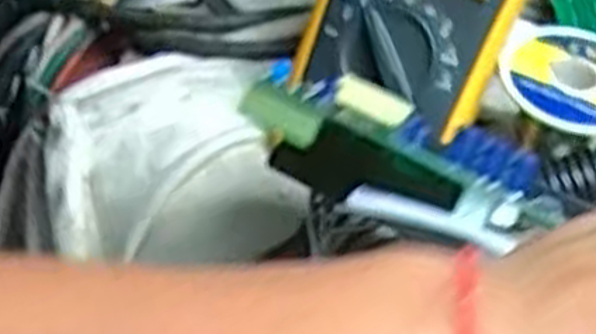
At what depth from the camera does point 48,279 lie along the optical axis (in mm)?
251

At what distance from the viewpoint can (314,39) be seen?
19.99 inches

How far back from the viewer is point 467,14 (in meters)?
0.474

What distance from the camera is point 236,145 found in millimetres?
524

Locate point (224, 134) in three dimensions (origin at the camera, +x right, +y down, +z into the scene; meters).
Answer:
(-0.034, -0.015, 0.523)

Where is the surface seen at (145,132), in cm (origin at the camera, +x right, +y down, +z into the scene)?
(-7.3, -1.7, 54.1)

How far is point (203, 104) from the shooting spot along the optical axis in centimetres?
54.7

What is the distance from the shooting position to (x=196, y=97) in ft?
1.805

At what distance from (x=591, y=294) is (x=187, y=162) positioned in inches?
12.13

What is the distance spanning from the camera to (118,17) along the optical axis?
0.599 meters

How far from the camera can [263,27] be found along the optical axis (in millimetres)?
570

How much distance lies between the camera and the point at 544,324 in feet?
0.759

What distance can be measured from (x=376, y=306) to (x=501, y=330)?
0.026m

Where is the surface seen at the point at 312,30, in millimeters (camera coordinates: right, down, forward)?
(7, -62, 509)
